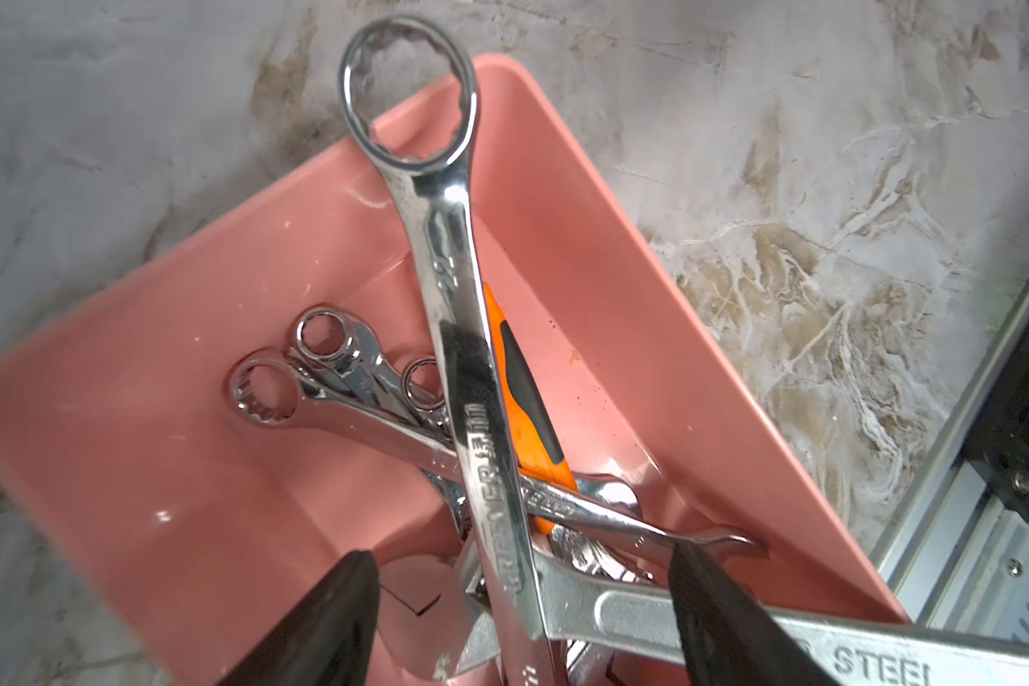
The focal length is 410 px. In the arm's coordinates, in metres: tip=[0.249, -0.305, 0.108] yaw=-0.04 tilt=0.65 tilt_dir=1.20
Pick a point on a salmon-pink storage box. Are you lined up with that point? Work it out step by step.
Salmon-pink storage box: at (199, 511)
Going straight down, the gripper lands at: (497, 519)
Offset right in the picture ≈ -0.089 m
Offset up in the picture ≈ 0.005 m
Picture right, in the arm's axes = (cos(yaw), sin(yaw)) = (cos(-0.04), sin(-0.04)) = (0.999, -0.040)
Picture up, in the arm's axes = (-sin(yaw), cos(yaw)) = (0.040, 0.999)
Move = offset right * picture right + offset up * picture up = -0.089 * (0.999, -0.040) + 0.005 * (0.040, 0.999) = (-0.089, 0.009) m
New position = tip + move = (0.249, -0.305) + (-0.089, 0.009) = (0.160, -0.296) m
Length of the move = sqrt((-0.089)^2 + 0.009^2) = 0.089 m
Lined up (within 0.02 m)? 0.089 >= 0.02, so no
